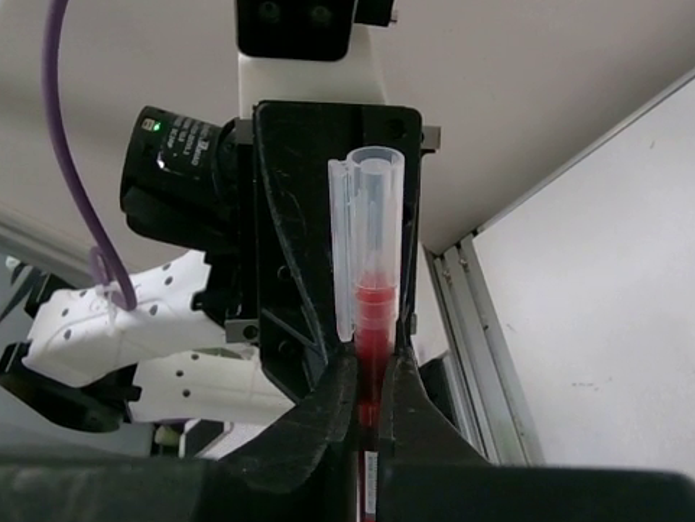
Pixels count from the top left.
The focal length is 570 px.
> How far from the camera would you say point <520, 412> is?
22.3 in
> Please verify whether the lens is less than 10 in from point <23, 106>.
no
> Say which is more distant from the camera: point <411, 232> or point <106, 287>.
point <106, 287>
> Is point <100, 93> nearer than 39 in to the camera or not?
yes
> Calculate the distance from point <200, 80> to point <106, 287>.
10.9 in
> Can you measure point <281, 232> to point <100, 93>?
20.0 in
